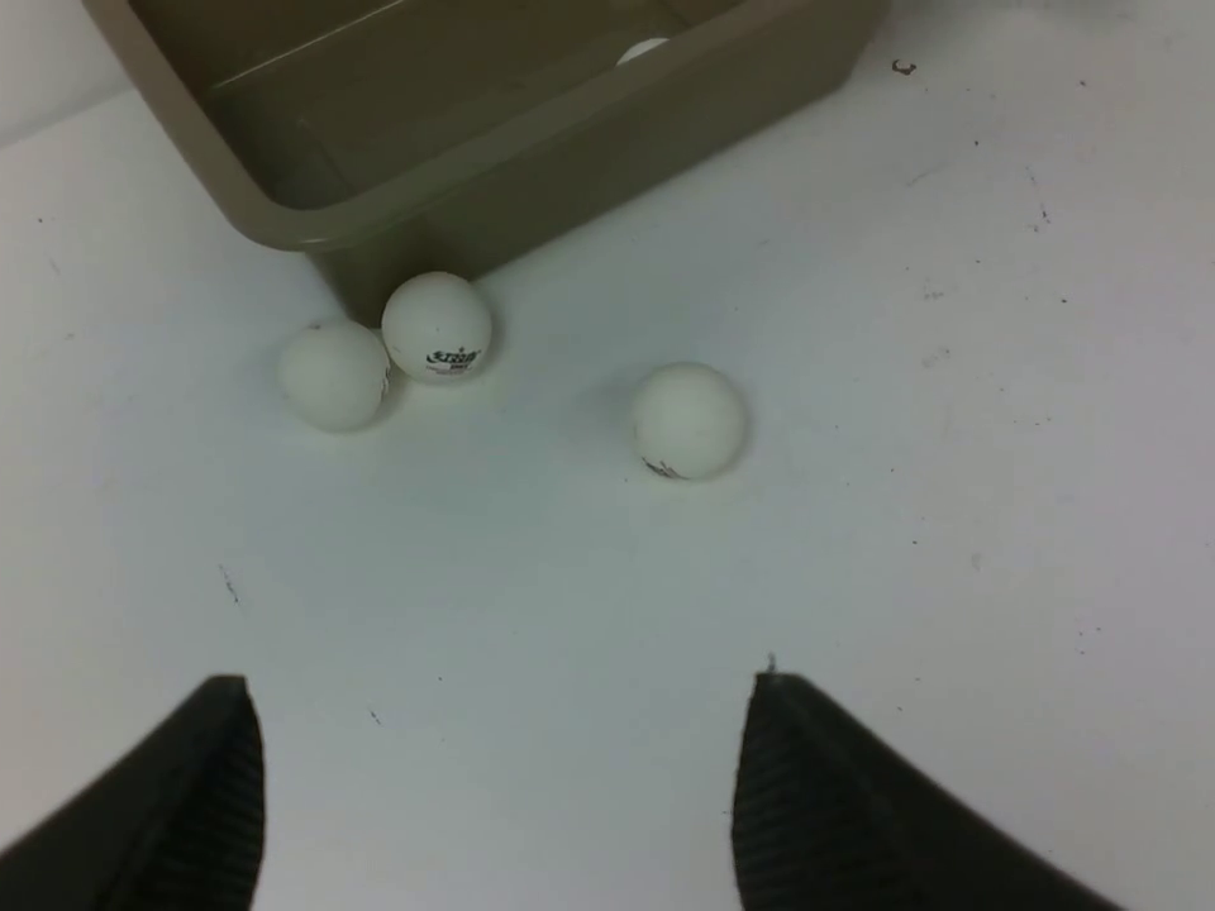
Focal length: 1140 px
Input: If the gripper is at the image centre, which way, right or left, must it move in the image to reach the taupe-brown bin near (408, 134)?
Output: left
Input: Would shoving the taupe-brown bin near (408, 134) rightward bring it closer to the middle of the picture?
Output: yes
